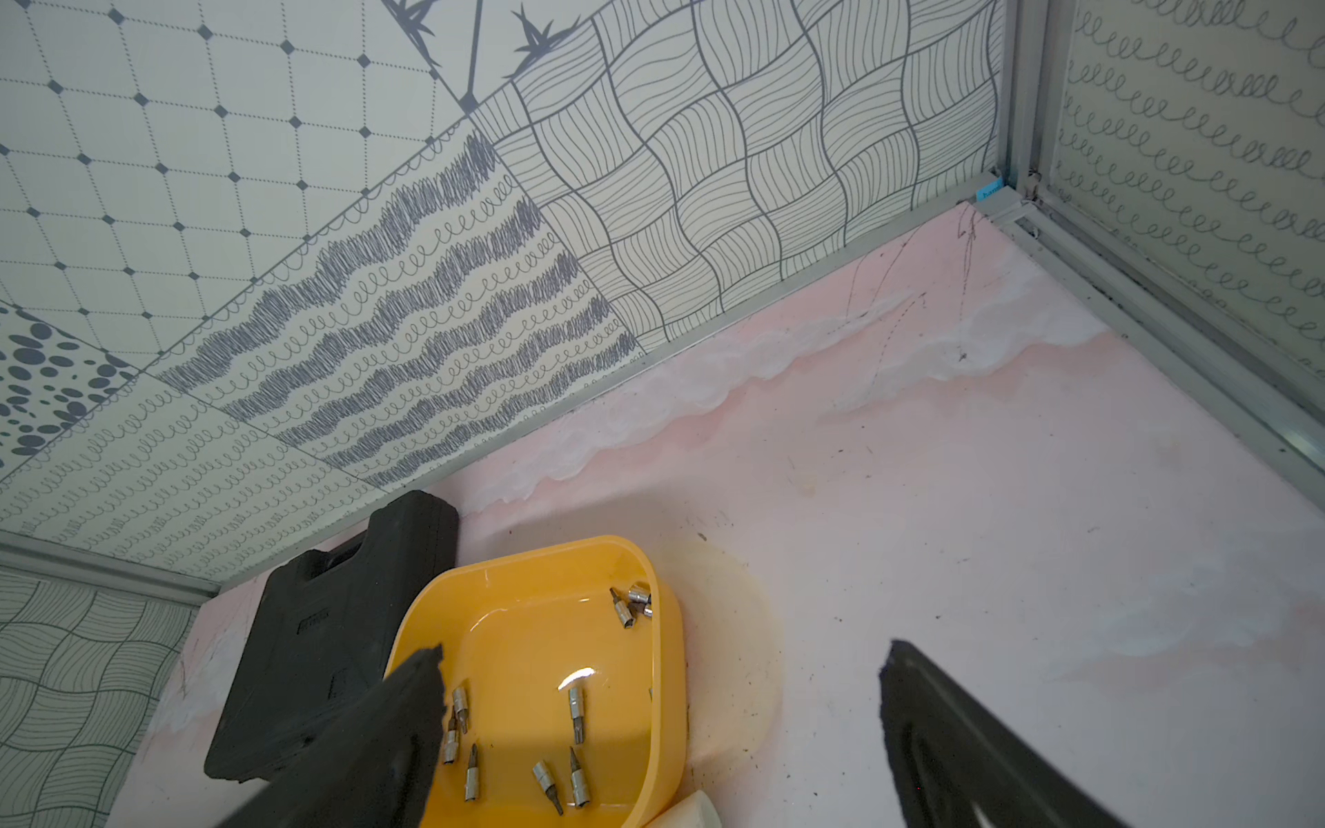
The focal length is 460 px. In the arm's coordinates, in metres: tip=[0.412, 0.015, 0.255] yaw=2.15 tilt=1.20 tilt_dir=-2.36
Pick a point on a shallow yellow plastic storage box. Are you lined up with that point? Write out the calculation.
Shallow yellow plastic storage box: pixel (522, 616)
Going straight down, the gripper lands at: (854, 762)
Offset right in the picture: about -0.253 m
Offset up in the picture: about 0.103 m
Picture right, in the arm's axes = (cos(yaw), sin(yaw)) = (cos(2.15), sin(2.15)) = (-0.547, 0.837)
Picture up, in the arm's axes = (-sin(yaw), cos(yaw)) = (-0.837, -0.547)
Move = offset right * picture right + offset up * picture up = -0.253 * (-0.547, 0.837) + 0.103 * (-0.837, -0.547) = (0.052, -0.268) m
Goal = tip + move = (0.412, 0.015) + (0.052, -0.268) = (0.464, -0.253) m
Length of the move = sqrt(0.052^2 + (-0.268)^2) = 0.273 m
Lined up (within 0.02 m)? 0.273 >= 0.02, so no
